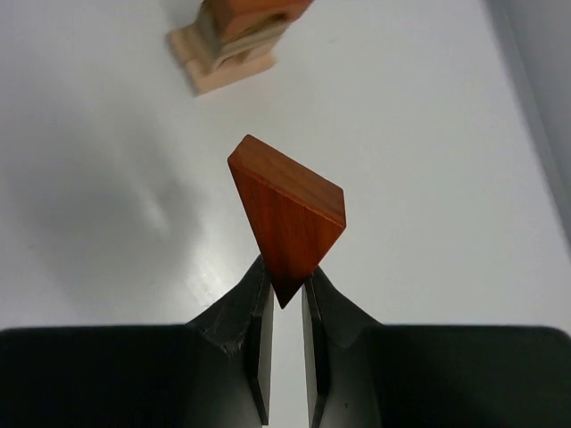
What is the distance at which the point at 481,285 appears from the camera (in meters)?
0.430

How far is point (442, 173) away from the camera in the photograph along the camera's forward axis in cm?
40.0

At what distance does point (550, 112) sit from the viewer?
0.512 m

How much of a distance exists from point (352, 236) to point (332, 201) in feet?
0.801

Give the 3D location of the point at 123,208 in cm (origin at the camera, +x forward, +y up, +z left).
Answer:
(26.7, 0.8, 12.9)

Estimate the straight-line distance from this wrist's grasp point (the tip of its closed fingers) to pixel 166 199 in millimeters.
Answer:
167

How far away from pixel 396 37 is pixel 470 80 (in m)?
0.117

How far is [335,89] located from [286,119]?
62 millimetres

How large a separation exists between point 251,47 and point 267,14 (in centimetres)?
4.8

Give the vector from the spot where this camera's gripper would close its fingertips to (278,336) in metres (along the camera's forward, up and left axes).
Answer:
(0.171, -0.087, 0.009)

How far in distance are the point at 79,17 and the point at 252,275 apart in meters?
0.256

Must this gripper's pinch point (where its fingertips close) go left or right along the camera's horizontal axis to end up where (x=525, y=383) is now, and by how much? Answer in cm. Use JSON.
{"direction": "right", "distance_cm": 2.3}

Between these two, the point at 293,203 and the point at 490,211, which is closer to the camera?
the point at 293,203

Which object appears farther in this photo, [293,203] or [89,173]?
[89,173]

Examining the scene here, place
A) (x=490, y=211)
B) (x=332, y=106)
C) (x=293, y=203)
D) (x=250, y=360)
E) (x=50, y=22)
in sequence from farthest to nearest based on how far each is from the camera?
1. (x=490, y=211)
2. (x=332, y=106)
3. (x=50, y=22)
4. (x=293, y=203)
5. (x=250, y=360)

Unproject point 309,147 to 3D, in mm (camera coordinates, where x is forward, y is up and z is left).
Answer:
(330, 66, -16)

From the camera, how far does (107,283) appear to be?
0.263 meters

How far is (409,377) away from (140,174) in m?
0.276

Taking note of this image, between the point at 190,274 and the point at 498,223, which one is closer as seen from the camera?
the point at 190,274

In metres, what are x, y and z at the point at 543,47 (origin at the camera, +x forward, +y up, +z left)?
(0.481, 0.236, -0.349)

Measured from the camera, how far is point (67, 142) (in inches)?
9.87

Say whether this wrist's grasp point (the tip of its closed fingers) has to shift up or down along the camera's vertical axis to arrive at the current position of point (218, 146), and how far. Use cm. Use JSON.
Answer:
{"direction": "up", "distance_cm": 8.2}

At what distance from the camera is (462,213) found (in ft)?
1.359

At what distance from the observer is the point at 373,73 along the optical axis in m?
0.359

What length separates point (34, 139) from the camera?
243 mm

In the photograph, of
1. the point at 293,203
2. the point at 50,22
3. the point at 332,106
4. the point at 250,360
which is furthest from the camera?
the point at 332,106

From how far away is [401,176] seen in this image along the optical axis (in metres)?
0.375
